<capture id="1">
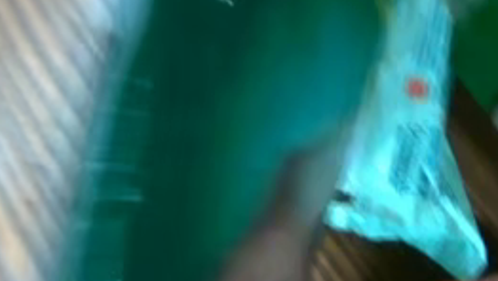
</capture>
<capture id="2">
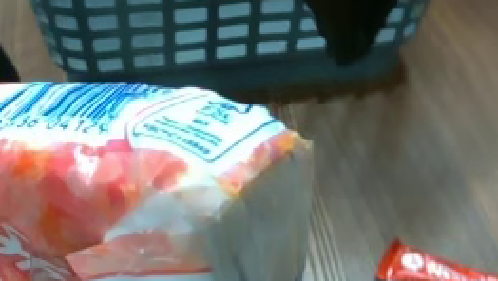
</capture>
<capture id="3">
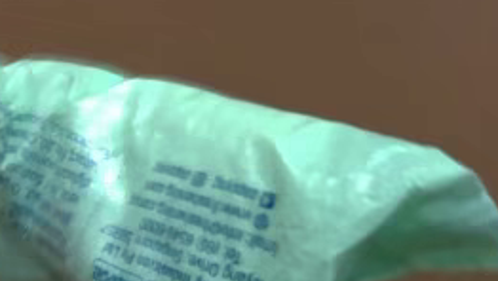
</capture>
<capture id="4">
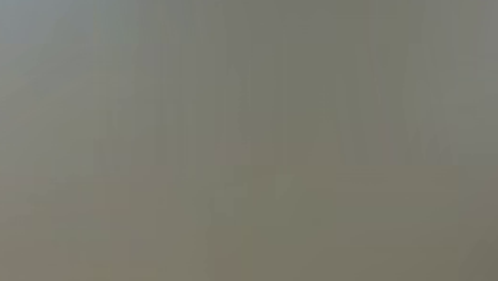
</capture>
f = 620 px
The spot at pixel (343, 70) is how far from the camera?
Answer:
24.2 inches.
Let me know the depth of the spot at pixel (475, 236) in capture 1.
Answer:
7.0 inches.
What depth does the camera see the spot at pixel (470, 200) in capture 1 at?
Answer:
8.2 inches.
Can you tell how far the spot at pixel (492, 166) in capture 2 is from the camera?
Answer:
20.9 inches.
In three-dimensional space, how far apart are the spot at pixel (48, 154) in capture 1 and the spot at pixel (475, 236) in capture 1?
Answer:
5.9 inches.
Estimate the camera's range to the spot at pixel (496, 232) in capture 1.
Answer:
8.1 inches.
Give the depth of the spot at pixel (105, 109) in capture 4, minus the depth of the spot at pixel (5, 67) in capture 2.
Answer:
11.6 inches.
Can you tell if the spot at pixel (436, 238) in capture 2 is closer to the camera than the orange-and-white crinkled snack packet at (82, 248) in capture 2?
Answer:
No.
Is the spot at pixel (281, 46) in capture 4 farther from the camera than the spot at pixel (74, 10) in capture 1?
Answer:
Yes.
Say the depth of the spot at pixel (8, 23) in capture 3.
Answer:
16.8 inches.
